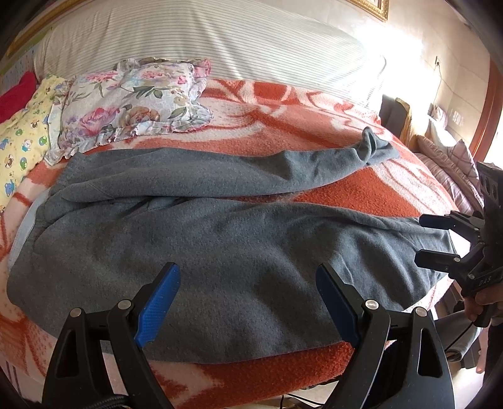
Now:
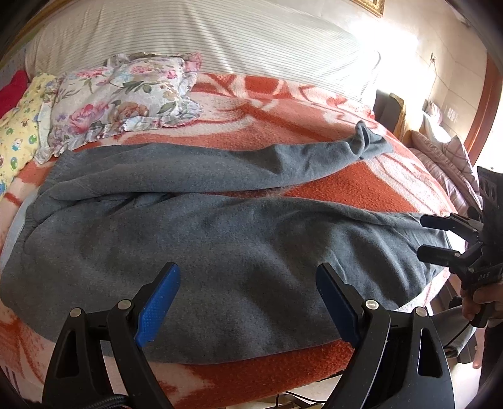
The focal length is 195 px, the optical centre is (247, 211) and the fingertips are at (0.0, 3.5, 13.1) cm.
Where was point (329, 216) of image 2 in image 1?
[337, 221]
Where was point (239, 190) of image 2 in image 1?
[250, 195]
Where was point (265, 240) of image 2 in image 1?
[276, 243]
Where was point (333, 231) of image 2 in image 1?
[341, 235]
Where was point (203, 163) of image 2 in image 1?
[215, 168]
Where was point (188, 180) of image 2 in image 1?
[201, 185]
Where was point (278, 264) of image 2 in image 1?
[288, 267]
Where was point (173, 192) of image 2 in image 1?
[186, 196]
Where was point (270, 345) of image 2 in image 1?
[279, 346]
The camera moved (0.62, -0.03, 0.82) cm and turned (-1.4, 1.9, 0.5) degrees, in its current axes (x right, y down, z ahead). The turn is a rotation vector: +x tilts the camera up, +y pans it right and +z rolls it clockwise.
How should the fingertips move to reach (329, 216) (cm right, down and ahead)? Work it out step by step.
In image 1: (337, 221)
Lens distortion: small
With the camera's turn undone = (337, 221) rotated by (1.4, -1.9, -0.5) degrees = (329, 215)
Parallax in y = 215 - 216 = -1 px, too small to triangulate
Depth ~ 24.1 cm
Right of the camera ~ 10.7 cm
Down from the camera ~ 0.6 cm
From the fingertips = (right, down, depth) - fingertips = (10.7, 0.6, 24.1) - (0.0, 3.5, 13.1) = (10.7, -2.9, 11.0) cm
Would the fingertips close on that exact spot? no
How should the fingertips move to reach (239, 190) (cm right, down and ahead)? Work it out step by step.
In image 1: (250, 195)
Lens distortion: small
With the camera's turn undone = (250, 195) rotated by (1.4, -1.9, -0.5) degrees = (243, 190)
Parallax in x = 243 - 239 = 4 px, too small to triangulate
Depth ~ 26.2 cm
Right of the camera = (x - centre x) * depth / focal length = (239 - 247) * 26.2 / 195 = -1.1 cm
Down from the camera = (y - centre y) * depth / focal length = (190 - 211) * 26.2 / 195 = -2.8 cm
From the fingertips = (right, down, depth) - fingertips = (-1.1, -2.8, 26.2) - (0.0, 3.5, 13.1) = (-1.1, -6.3, 13.1) cm
Would the fingertips close on that exact spot? no
